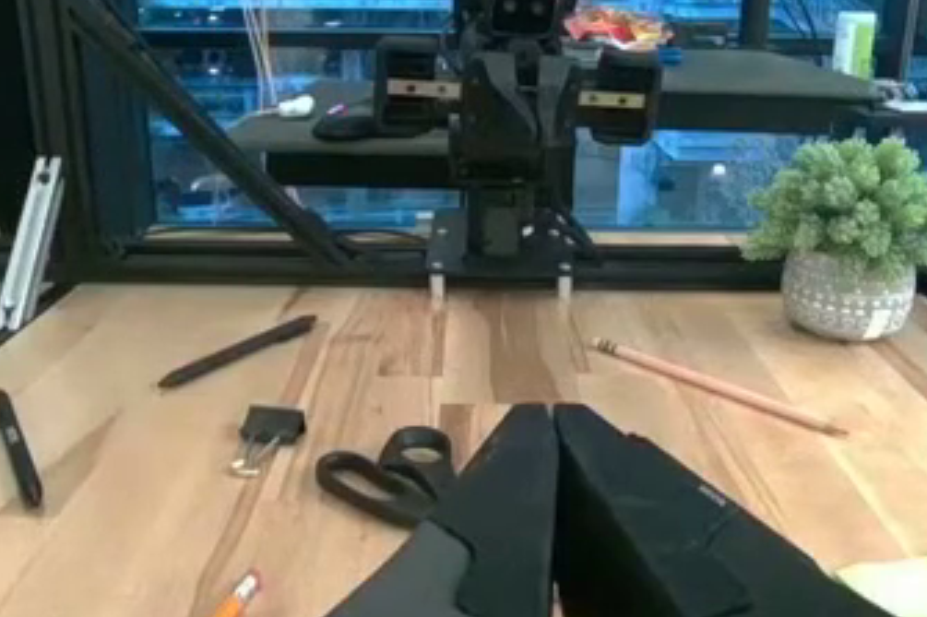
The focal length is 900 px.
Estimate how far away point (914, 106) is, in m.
2.287
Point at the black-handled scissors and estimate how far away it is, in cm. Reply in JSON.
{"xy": [394, 485], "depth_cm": 45.3}
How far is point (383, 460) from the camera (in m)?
0.472
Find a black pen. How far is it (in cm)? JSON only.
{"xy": [1, 410], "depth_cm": 51.8}
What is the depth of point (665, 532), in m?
0.071
